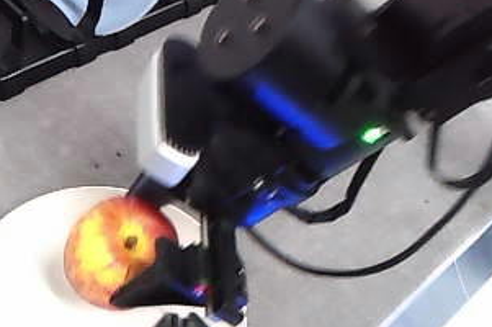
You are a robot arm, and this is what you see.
measured depth of the apple at [115, 234] = 18.7 inches
the apple at [115, 234] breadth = 2.9 inches
